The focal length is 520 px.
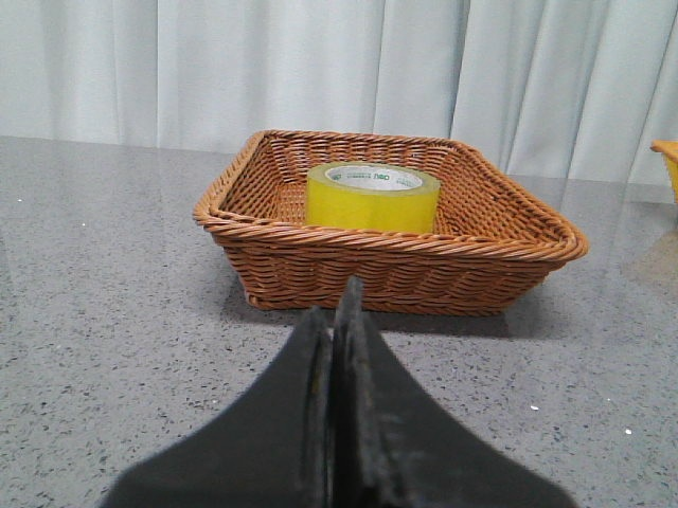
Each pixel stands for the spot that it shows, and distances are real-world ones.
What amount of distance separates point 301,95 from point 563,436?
1.997ft

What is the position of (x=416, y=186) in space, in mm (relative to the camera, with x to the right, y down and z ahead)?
(64, -36, 431)

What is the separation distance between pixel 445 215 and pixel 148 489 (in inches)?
19.03

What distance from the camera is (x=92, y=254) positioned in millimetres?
403

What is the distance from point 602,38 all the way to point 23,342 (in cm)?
78.4

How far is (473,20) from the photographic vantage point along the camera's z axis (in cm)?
71.1

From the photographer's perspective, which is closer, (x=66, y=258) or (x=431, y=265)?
(x=431, y=265)

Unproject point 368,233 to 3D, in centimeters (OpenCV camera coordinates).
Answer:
(1.6, 0.2, 29.7)

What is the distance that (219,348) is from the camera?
0.294m

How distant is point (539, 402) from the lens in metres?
0.271

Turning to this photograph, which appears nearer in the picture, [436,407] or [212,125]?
[436,407]

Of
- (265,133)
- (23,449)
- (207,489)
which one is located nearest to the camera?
(207,489)

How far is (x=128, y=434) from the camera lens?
0.228 meters

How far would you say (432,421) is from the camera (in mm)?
74

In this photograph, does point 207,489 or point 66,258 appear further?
point 66,258

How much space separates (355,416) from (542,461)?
0.622 ft

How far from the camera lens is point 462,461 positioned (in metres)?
0.063

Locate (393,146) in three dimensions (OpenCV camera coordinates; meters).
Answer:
(0.063, -0.098, 0.607)

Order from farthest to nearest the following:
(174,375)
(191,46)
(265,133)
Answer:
(191,46) > (265,133) > (174,375)

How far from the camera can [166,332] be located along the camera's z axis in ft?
1.004

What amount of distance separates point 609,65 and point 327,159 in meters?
0.448

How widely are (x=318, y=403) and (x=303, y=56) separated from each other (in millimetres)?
705

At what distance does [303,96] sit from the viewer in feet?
2.482
